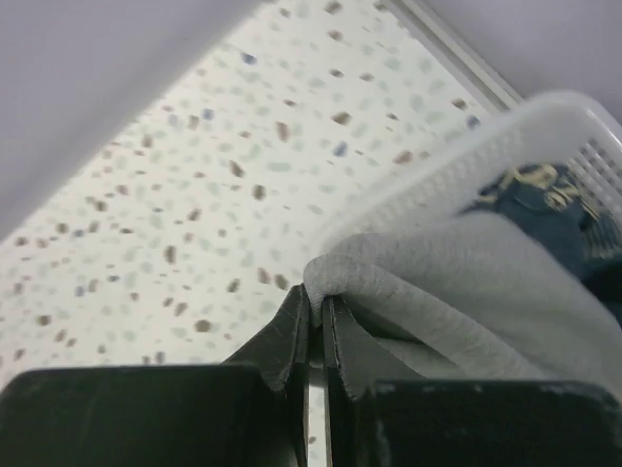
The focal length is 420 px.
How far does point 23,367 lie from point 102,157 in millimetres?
311

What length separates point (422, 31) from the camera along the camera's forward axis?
0.48 metres

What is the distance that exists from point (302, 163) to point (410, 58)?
0.17 meters

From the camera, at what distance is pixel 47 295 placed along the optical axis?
1.901ft

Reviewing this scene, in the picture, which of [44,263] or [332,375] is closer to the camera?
[332,375]

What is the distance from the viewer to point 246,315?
1.581 ft

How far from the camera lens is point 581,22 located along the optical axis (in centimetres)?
31.9

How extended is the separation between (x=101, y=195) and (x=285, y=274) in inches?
11.75

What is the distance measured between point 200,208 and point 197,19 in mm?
253

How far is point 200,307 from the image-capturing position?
1.647ft

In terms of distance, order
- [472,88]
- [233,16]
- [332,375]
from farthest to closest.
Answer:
[233,16]
[472,88]
[332,375]

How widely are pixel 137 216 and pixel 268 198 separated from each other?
189 millimetres

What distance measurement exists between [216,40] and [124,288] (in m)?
0.35

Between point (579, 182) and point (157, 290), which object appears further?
point (157, 290)

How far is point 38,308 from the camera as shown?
1.906ft

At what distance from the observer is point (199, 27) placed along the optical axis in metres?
0.57

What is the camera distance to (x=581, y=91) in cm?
36.2

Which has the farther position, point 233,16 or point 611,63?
point 233,16

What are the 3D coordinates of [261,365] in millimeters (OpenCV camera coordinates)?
(-10, 26, 80)

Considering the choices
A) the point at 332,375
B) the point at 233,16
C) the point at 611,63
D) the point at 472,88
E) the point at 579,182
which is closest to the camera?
the point at 332,375

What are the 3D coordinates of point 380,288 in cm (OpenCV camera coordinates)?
(2.2, 1.7, 13.1)

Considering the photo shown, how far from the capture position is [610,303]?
1.071 feet

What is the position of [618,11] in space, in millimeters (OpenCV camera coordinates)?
(213, -154, 285)
